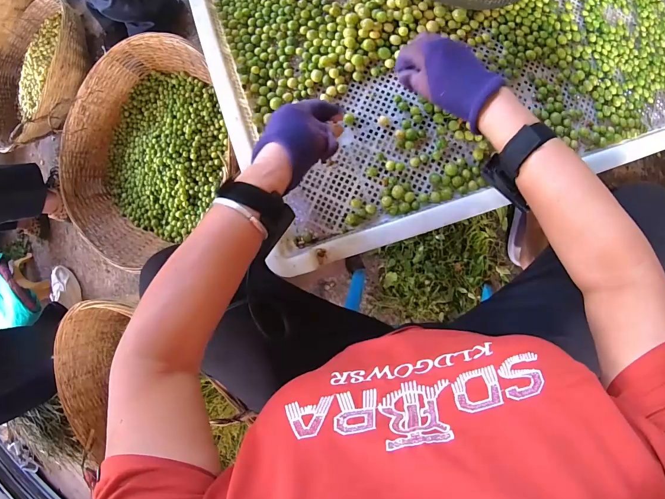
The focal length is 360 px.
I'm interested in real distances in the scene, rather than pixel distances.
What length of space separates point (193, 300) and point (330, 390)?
0.466 ft

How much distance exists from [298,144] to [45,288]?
1.23m

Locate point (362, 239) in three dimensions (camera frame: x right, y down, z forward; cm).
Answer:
(3.6, -1.2, 44.6)

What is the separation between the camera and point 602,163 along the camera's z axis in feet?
1.24

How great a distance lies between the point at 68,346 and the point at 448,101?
2.855 ft

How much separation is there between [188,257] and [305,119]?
0.19m

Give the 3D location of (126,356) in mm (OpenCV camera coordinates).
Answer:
(-165, 87, 251)

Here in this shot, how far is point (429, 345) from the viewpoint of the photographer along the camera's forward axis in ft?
0.93

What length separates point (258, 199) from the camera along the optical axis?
341 millimetres

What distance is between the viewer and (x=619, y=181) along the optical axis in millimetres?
681

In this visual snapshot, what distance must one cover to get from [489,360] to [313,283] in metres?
0.63

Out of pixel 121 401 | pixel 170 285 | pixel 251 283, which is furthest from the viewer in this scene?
pixel 251 283

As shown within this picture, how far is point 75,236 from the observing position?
3.266ft

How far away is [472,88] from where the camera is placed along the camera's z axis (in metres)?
0.30

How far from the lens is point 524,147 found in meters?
0.28

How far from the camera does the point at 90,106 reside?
0.76 m

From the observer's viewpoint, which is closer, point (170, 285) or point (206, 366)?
point (170, 285)

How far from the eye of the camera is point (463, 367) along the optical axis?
0.783 ft

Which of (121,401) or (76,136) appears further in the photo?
(76,136)

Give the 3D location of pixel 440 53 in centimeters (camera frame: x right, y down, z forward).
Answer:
(11.0, -19.6, 31.6)

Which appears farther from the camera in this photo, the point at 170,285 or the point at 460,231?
the point at 460,231

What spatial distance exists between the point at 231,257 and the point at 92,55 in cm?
115.7

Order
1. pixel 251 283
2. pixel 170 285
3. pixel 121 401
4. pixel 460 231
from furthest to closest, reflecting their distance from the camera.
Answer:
pixel 460 231, pixel 251 283, pixel 170 285, pixel 121 401
